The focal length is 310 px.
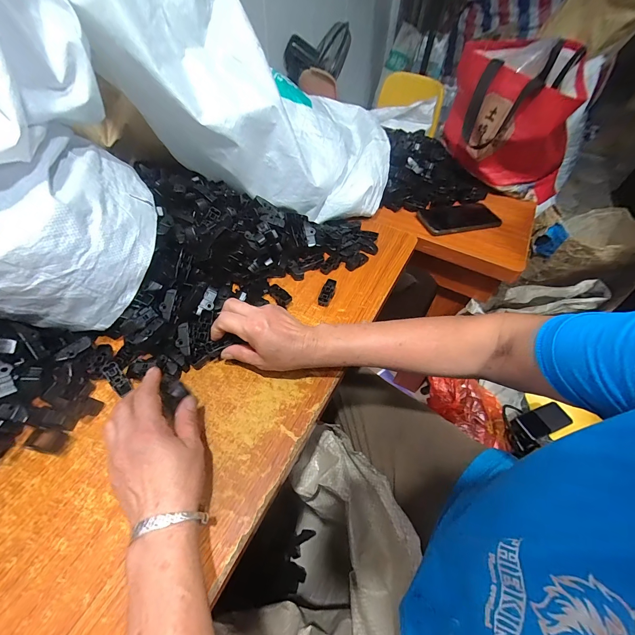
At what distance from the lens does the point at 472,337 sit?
1.146ft

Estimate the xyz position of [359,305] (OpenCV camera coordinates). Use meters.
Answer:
(0.067, -0.020, 0.502)

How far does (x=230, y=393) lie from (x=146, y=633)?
0.22 m

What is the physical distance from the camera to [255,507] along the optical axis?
0.32 meters

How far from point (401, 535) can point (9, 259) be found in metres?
0.53

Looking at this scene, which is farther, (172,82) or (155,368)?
(172,82)

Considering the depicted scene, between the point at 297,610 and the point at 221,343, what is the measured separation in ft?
1.30

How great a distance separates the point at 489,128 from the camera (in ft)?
2.24

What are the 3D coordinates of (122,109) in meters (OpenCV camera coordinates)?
(-0.358, -0.381, 0.571)

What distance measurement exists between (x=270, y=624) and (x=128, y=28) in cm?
77.7

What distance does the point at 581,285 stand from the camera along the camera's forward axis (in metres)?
0.74

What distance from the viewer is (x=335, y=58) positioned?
164.9cm

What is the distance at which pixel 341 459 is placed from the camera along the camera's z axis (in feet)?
1.48

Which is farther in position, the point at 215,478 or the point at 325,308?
the point at 325,308

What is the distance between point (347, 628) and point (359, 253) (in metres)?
0.53

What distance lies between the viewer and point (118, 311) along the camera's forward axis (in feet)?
1.33

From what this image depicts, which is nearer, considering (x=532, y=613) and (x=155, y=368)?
(x=532, y=613)

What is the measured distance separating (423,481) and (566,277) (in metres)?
0.67

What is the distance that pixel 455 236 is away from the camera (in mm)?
627

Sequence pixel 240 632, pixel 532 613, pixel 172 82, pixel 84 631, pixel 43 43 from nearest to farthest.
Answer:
pixel 532 613
pixel 84 631
pixel 43 43
pixel 240 632
pixel 172 82

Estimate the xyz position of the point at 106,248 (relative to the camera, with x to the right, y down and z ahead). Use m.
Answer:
(-0.245, -0.081, 0.362)

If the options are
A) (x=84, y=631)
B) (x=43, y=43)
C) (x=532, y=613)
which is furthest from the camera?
(x=43, y=43)

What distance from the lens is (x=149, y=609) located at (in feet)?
0.73
